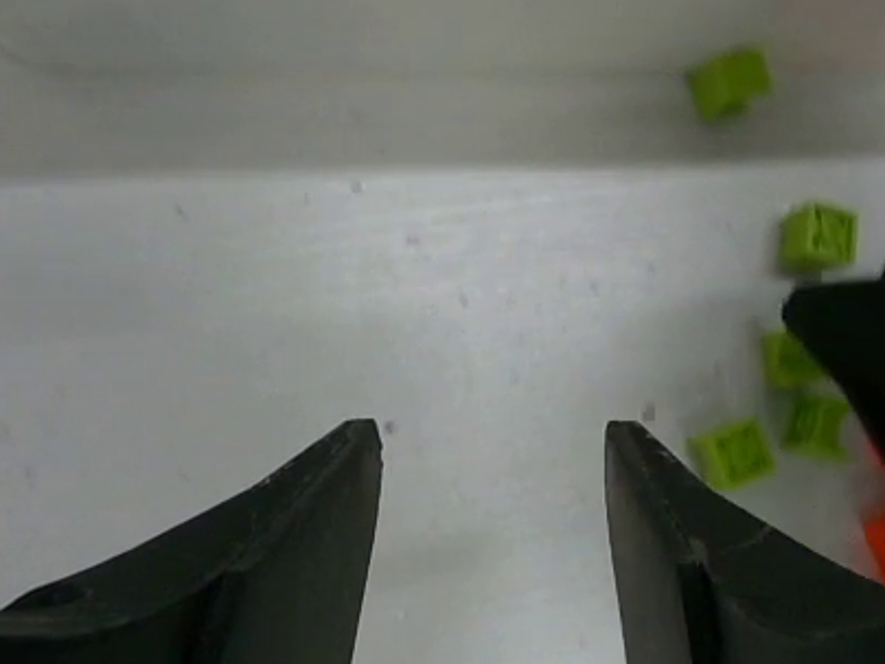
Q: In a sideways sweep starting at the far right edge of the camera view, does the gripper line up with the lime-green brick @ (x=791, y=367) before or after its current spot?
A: before
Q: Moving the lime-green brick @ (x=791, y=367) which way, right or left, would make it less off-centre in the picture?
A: left
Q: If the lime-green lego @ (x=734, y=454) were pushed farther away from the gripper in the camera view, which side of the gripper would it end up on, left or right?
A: right
